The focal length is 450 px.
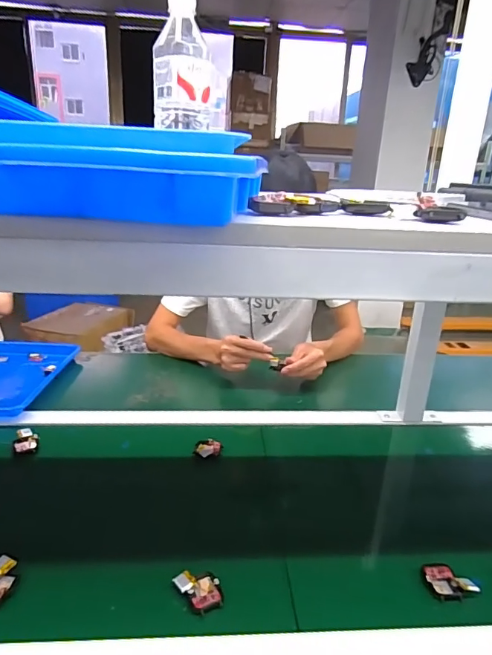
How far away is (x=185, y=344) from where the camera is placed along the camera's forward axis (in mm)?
1031

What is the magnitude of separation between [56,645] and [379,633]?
1.105 feet

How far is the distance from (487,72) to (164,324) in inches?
31.43

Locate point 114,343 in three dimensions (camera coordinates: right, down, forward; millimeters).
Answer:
(-526, 64, 1784)

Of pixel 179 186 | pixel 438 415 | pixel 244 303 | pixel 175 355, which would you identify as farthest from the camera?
pixel 244 303

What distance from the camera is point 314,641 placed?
46.6 centimetres

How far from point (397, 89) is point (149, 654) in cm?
255.2

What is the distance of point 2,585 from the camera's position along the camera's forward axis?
48.7cm

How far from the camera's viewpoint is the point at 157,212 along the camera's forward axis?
0.286 meters

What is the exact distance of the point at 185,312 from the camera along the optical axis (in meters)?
1.121

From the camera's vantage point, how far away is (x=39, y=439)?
72.6 cm

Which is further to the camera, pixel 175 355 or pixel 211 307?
pixel 211 307

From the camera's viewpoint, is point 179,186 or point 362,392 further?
point 362,392

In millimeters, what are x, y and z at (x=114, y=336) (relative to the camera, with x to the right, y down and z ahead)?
(-535, 38, 1816)

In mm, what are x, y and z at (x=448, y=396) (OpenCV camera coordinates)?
(1030, 353, 2262)

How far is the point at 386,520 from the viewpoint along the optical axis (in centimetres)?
91.8

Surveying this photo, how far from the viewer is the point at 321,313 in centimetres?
124.3

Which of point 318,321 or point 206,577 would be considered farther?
point 318,321

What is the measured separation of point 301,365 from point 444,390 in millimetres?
1654

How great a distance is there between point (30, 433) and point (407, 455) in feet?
2.282

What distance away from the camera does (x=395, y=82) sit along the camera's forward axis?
2273 millimetres

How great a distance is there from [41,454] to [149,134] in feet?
1.991

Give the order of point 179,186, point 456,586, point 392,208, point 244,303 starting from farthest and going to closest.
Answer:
point 244,303 > point 456,586 > point 392,208 > point 179,186
